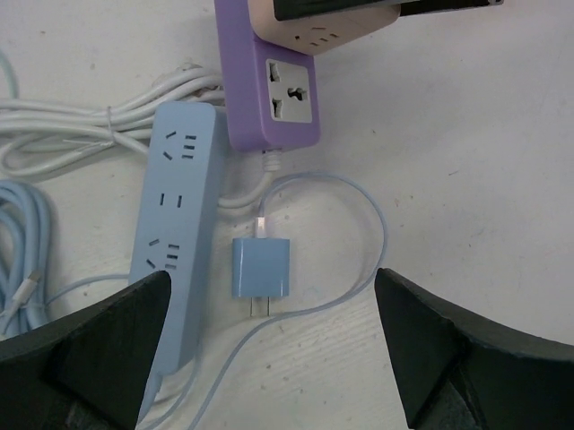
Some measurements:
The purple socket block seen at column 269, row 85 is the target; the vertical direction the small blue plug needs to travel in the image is up.
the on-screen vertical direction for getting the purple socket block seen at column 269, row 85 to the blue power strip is down
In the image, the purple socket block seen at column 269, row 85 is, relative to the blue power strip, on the right.
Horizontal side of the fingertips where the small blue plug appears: left
